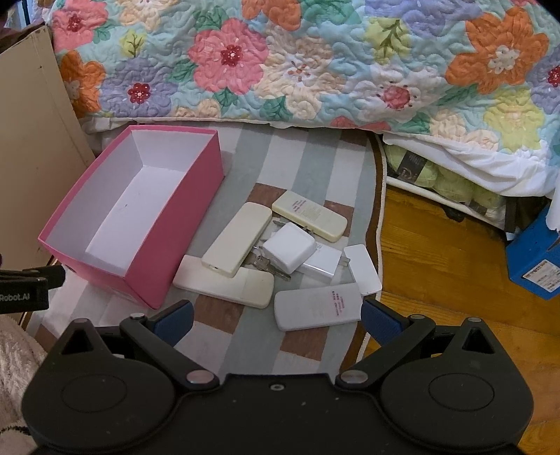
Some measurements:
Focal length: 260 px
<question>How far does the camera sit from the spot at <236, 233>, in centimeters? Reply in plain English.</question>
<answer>Depth: 39.8 centimetres.</answer>
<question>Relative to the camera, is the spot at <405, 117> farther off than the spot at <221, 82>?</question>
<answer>no</answer>
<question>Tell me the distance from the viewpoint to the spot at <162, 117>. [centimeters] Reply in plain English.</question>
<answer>That's 45.2 centimetres.</answer>
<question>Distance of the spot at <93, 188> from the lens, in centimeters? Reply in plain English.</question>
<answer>37.8 centimetres.</answer>
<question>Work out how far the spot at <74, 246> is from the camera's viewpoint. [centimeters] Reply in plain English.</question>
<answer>About 36.0 centimetres from the camera.</answer>
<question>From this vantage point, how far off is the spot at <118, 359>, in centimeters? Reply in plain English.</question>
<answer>Estimated at 5.7 centimetres.</answer>
